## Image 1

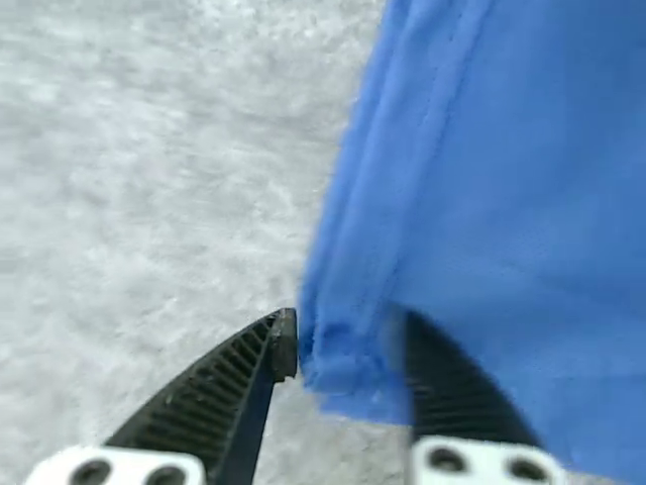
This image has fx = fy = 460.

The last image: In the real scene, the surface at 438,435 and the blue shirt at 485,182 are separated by 7 cm, point to point.
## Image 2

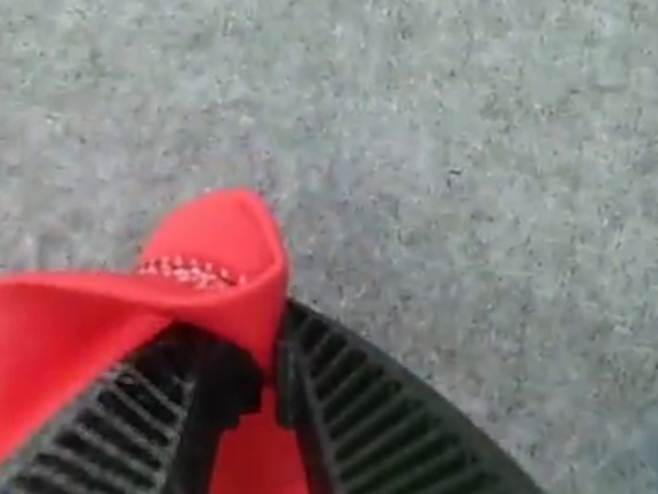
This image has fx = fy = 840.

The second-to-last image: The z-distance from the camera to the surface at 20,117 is 13 cm.
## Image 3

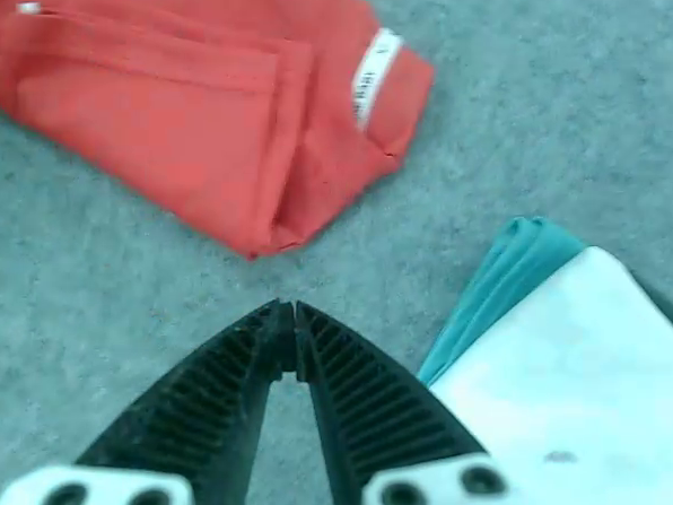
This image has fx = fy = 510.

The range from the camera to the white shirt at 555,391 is 24 cm.
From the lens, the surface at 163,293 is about 24 cm away.
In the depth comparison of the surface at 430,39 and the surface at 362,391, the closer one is the surface at 362,391.
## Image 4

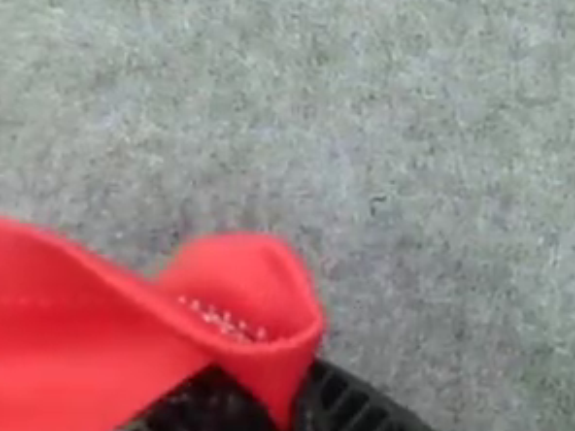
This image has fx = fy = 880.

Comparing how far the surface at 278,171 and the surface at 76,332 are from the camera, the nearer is the surface at 76,332.
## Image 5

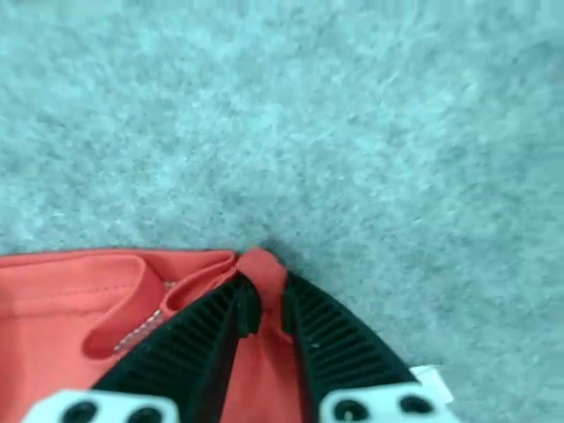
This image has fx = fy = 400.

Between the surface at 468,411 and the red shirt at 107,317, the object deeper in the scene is the surface at 468,411.
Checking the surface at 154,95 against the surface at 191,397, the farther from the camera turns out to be the surface at 154,95.
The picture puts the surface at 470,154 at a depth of 11 cm.
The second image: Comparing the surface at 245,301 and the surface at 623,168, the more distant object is the surface at 623,168.
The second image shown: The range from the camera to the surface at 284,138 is 17 cm.
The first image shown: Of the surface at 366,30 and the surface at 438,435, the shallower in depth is the surface at 438,435.
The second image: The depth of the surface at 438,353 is 17 cm.
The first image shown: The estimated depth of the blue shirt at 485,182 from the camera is 12 cm.
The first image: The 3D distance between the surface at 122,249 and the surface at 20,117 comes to 5 cm.
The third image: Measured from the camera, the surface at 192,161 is 21 cm away.
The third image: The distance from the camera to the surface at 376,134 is 22 cm.
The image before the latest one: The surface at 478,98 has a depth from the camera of 18 cm.
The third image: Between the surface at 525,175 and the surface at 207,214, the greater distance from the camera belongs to the surface at 525,175.
